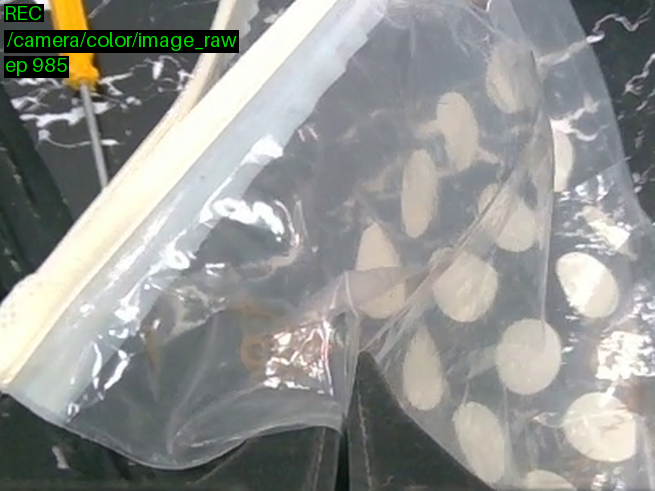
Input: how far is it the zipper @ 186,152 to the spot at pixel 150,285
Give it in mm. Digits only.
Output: 20
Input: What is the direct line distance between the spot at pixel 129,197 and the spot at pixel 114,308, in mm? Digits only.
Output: 15
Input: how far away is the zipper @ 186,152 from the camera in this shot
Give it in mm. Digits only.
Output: 104
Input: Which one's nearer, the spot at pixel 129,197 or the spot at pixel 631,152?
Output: spot at pixel 129,197
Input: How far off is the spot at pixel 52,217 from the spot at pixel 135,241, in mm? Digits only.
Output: 287
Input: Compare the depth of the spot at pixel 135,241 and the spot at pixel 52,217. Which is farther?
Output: spot at pixel 52,217
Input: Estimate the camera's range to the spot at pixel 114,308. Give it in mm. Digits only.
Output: 95
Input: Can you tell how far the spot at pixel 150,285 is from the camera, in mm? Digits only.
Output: 99
